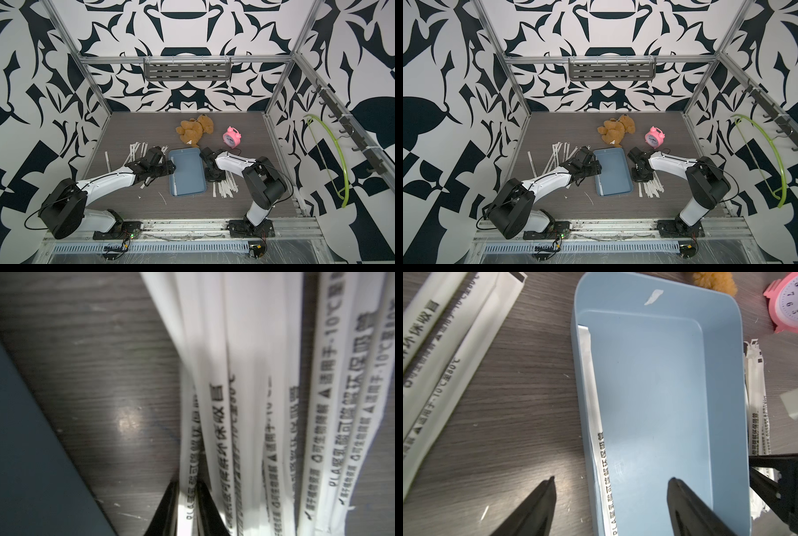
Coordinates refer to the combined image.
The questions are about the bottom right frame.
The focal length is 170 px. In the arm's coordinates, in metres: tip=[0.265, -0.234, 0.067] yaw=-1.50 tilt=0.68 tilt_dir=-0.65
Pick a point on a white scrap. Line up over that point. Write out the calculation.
White scrap: pixel (653, 296)
Where the gripper would land: (579, 461)
Error right in the image: about 0.055 m
Error up in the image: about 0.131 m
Image right, in the arm's axes = (cos(yaw), sin(yaw)) = (cos(-1.50), sin(-1.50)) = (0.071, -0.997)
Image up, in the arm's axes = (-sin(yaw), cos(yaw)) = (0.997, 0.071)
Move = error right * image right + error up * image up = 0.055 * (0.071, -0.997) + 0.131 * (0.997, 0.071) = (0.135, -0.046) m
Goal = tip + move = (0.265, -0.234) + (0.135, -0.046) = (0.400, -0.280) m
Length of the move = sqrt(0.135^2 + (-0.046)^2) = 0.143 m
Lined up already (within 0.02 m)? 0.143 >= 0.02, so no
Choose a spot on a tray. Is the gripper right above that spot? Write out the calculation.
Tray: pixel (649, 394)
Where the gripper would land: (579, 461)
Error right in the image: about 0.070 m
Error up in the image: about 0.054 m
Image right, in the arm's axes = (cos(yaw), sin(yaw)) = (cos(-1.50), sin(-1.50)) = (0.071, -0.997)
Image up, in the arm's axes = (-sin(yaw), cos(yaw)) = (0.997, 0.071)
Move = error right * image right + error up * image up = 0.070 * (0.071, -0.997) + 0.054 * (0.997, 0.071) = (0.059, -0.066) m
Goal = tip + move = (0.265, -0.234) + (0.059, -0.066) = (0.324, -0.300) m
Length of the move = sqrt(0.059^2 + (-0.066)^2) = 0.089 m
Lined up (within 0.02 m)? 0.089 >= 0.02, so no
